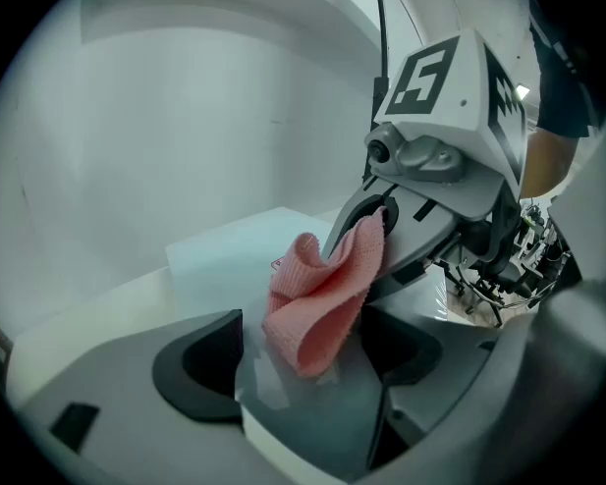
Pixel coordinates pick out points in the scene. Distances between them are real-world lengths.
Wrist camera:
**Question:** Now find how far point (411, 181) is from point (393, 287). Tell me briefly.
**Answer:** The distance is about 0.078 meters.

**Question:** Tell me whether point (198, 222) is closer to the camera than point (414, 208). True or false?
**Answer:** False

**Question:** I want to know how far point (411, 181) is from the camera. Tell me briefly.
**Answer:** Approximately 0.090 meters.

**Question:** From where the camera is, is point (392, 222) the more distant one compared to point (247, 141)? True or false?
**Answer:** False

